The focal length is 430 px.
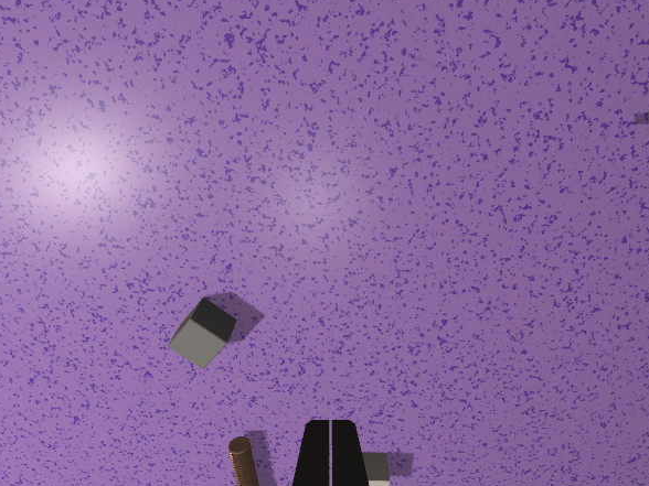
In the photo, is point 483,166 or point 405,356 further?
point 405,356

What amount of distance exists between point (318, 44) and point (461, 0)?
89 mm

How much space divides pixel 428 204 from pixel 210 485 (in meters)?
0.35

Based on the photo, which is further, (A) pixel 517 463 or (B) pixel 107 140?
(A) pixel 517 463

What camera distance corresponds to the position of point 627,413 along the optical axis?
0.38 m

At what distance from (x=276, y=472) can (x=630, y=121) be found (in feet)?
1.36

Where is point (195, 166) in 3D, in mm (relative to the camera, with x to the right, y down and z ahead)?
(-90, -53, 304)

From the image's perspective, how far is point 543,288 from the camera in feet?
1.08

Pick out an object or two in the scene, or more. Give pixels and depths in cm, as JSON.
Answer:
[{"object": "cube", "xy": [378, 476], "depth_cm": 37.9}, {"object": "bolt", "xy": [247, 478], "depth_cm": 39.1}, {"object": "block", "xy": [203, 333], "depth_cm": 31.8}]

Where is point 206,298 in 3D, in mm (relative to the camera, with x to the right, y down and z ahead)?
(-94, 44, 345)

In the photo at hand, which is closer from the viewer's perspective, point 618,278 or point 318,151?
point 318,151

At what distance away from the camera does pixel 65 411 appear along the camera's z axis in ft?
1.30

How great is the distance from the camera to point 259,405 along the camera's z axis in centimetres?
38.6

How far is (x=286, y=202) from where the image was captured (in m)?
0.31

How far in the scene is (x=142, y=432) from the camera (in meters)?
0.40

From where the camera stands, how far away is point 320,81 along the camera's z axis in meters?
0.28

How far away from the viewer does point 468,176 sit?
0.981 ft

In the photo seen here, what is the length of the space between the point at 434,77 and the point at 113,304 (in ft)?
0.97
